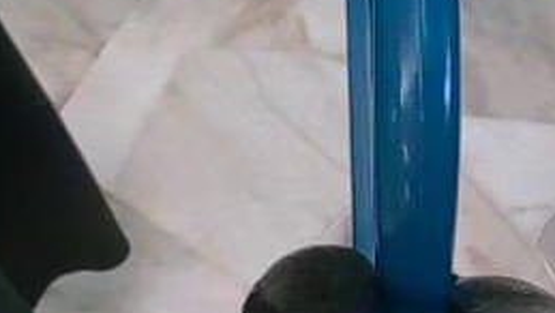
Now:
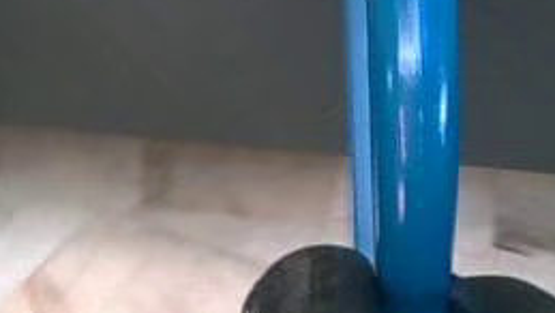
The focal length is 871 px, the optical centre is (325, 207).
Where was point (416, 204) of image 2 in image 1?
moved
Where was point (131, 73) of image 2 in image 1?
out of view
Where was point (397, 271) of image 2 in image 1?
on the gripper
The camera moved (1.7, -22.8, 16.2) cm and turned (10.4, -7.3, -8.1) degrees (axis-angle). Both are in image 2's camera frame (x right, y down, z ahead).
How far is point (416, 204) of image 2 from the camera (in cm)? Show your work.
In image 1: it moved, so can't triangulate
Estimated depth ≈ 8.3 cm
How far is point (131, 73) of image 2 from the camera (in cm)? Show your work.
In image 1: out of view, so can't triangulate
Estimated depth ≈ 96.6 cm
